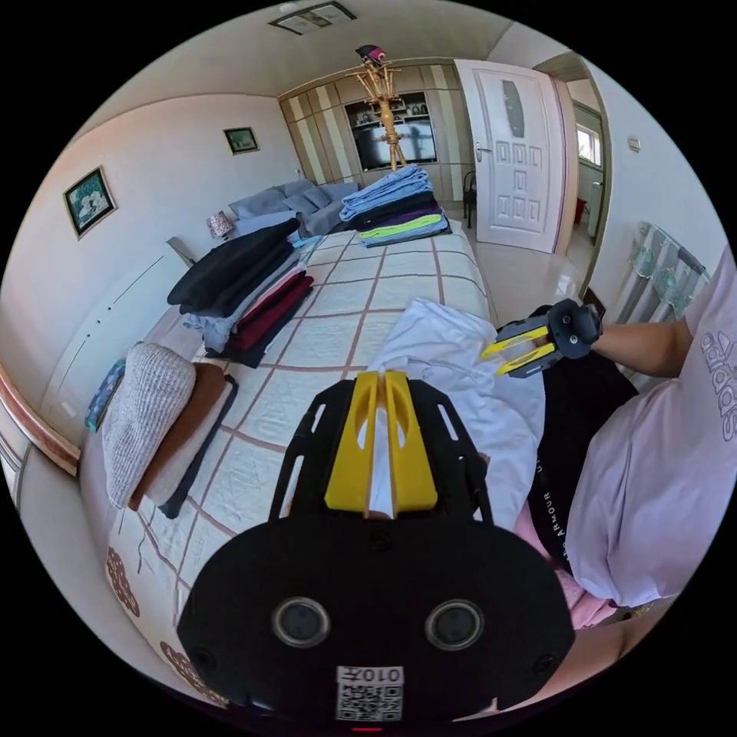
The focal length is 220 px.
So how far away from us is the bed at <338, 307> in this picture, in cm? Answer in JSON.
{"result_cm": 65.4}
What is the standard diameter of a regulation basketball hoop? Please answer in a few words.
18 inches (about 46 cm)
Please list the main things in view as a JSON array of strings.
["bed", "stacks of folded clothes", "white garment", "black and yellow grippers", "person", "coat stand", "television", "white door", "framed pictures", "lamp", "sofa"]
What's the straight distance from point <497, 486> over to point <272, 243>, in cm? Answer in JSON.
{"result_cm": 75.8}
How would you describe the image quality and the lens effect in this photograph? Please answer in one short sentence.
The image is bright and reasonably clear, with strong fisheye distortion inside a circular frame with black corners.
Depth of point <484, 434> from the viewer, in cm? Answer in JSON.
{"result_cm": 33.4}
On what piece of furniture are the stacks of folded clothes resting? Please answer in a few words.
On the bed
